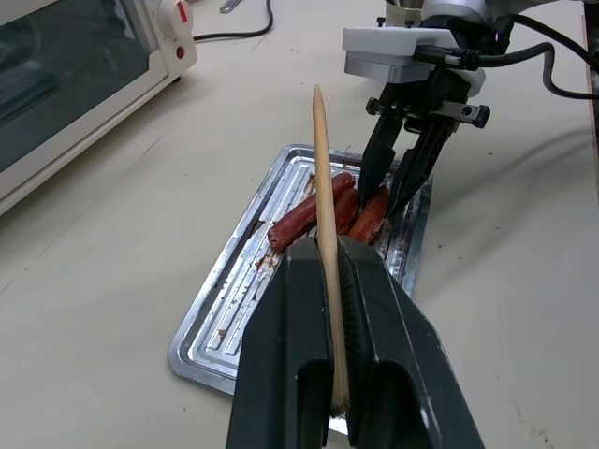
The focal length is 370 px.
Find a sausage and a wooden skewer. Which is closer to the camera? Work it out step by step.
Sausage: at (369, 222), depth ≈ 26.3 cm
Wooden skewer: at (325, 206), depth ≈ 9.5 cm
Compare the depths: 9.5 < 26.3
Answer: wooden skewer
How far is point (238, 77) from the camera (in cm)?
45.7
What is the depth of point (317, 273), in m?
0.07
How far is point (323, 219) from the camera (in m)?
0.09
